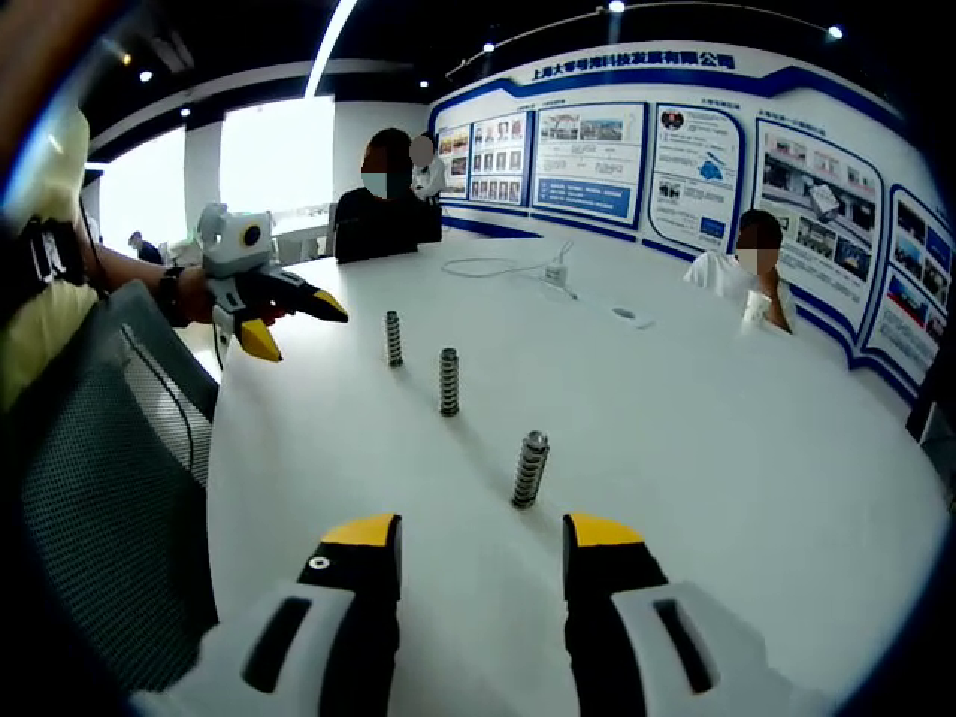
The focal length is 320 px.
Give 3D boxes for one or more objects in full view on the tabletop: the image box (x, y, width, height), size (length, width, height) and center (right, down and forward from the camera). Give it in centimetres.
metal spring: [512, 430, 38, 79], [1.2, 1.2, 5.8], [2.9, 6.9, 17.1] cm

